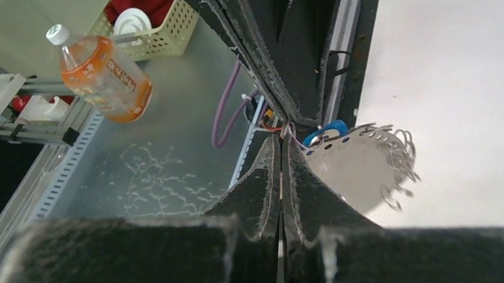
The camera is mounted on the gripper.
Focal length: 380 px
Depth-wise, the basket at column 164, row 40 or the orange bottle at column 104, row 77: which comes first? The nearer one is the orange bottle.
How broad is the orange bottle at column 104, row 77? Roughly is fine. Around 98 mm, I'd say.
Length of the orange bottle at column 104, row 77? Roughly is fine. 197 mm or so.
